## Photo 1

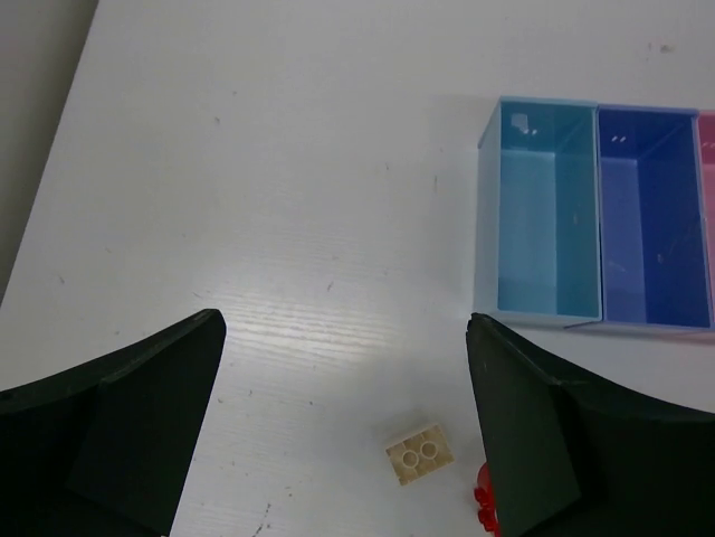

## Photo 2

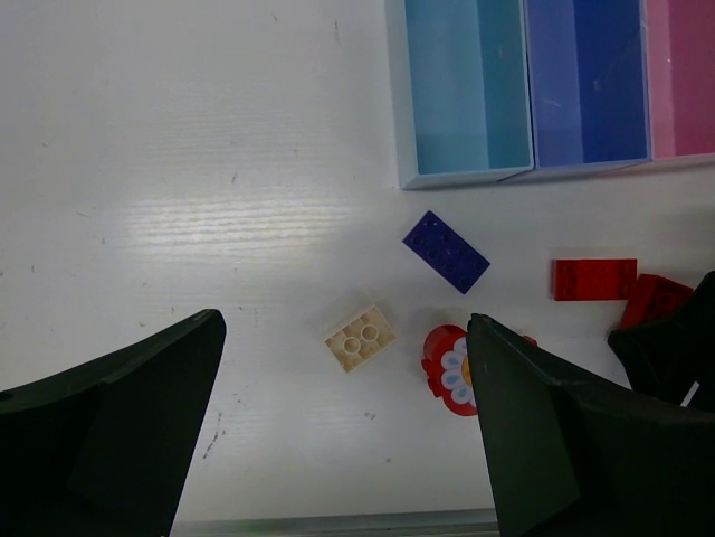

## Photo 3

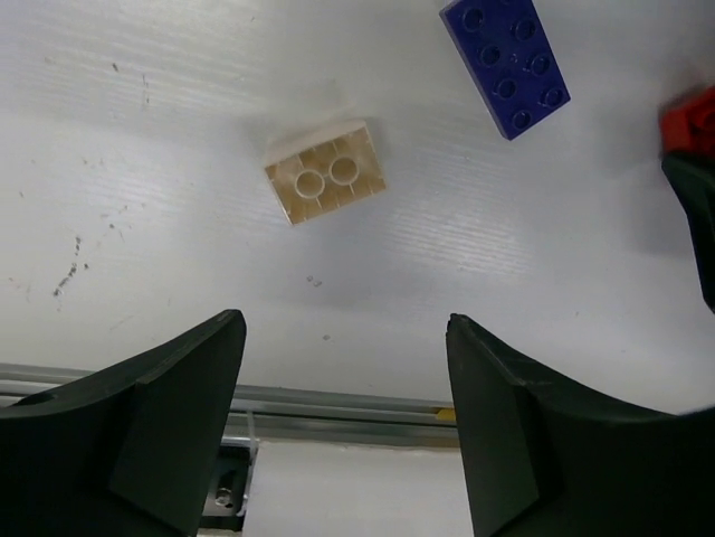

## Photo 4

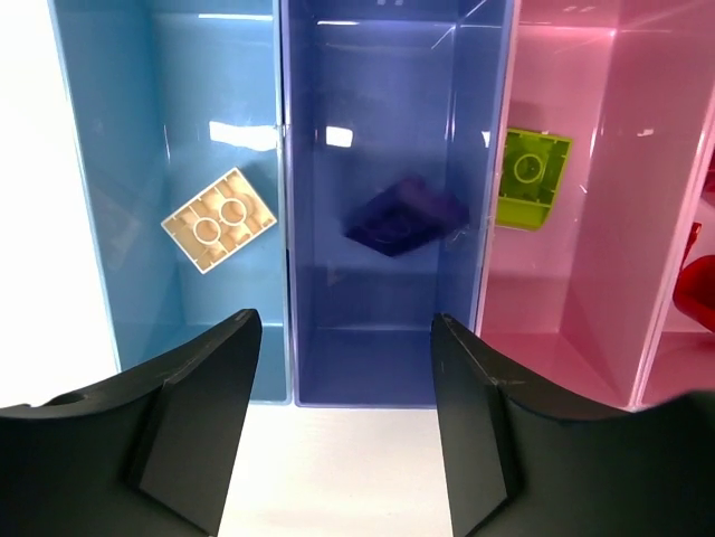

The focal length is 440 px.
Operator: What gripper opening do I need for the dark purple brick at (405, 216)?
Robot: 2 inches.
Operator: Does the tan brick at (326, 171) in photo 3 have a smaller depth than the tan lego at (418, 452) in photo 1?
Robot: Yes.
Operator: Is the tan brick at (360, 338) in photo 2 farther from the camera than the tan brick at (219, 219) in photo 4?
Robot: Yes.
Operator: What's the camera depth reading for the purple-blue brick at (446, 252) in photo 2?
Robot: 13 inches.
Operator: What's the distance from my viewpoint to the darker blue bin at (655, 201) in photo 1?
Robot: 14 inches.
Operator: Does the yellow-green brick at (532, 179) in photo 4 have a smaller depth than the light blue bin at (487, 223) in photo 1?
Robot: Yes.
